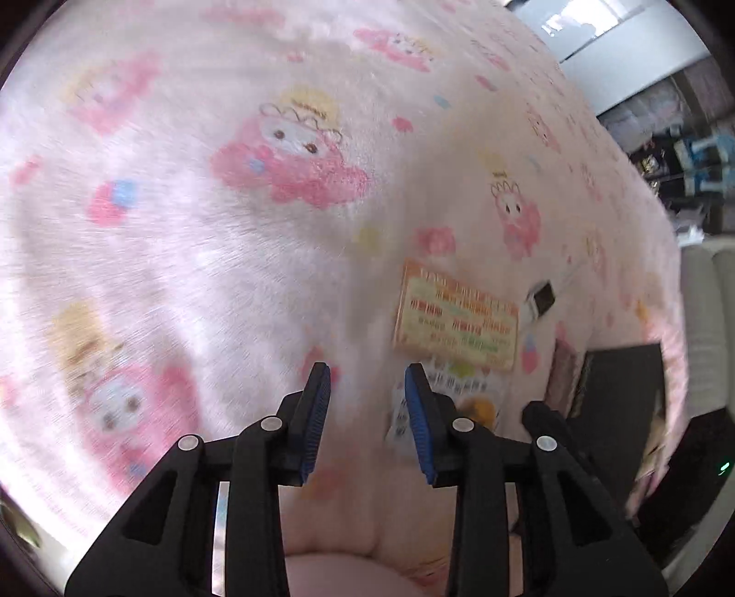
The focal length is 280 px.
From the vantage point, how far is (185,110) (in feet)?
0.372

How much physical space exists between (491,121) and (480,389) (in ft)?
0.862

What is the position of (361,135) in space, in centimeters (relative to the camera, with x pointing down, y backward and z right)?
(-10.8, -16.2, -0.2)

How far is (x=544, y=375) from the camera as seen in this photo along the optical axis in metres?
0.209

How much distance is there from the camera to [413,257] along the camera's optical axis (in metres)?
0.164

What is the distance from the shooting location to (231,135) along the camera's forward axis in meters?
0.125

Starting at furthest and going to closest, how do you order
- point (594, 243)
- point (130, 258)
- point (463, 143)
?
point (594, 243)
point (463, 143)
point (130, 258)

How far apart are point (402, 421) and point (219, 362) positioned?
0.101m

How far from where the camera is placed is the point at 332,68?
16.3cm

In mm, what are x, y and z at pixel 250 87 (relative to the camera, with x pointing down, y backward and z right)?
(-138, -133, -74)

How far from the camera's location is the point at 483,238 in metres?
0.194

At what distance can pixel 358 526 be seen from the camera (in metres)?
0.126

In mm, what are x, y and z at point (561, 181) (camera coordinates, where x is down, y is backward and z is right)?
(-158, -282, 260)

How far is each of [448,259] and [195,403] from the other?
0.544 feet

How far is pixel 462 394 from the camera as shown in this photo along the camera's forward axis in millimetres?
166

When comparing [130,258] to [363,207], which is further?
[363,207]

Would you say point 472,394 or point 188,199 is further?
point 472,394

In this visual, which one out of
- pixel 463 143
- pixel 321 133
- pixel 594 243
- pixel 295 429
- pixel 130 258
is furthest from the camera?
pixel 594 243

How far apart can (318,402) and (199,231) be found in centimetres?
9.5

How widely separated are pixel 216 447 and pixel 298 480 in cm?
2.7

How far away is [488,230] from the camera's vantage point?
198 millimetres

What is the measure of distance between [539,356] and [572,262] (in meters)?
0.135

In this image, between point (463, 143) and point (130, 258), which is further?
point (463, 143)
